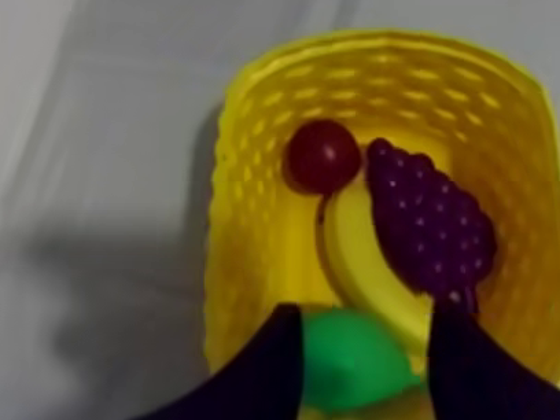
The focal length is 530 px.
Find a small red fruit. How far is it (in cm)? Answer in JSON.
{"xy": [323, 154], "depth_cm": 36.0}
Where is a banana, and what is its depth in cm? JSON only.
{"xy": [357, 261], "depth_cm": 34.0}
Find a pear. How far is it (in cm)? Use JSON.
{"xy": [353, 361], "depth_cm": 29.5}
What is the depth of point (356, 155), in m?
0.369
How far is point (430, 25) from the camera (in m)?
0.453
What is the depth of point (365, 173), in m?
0.368
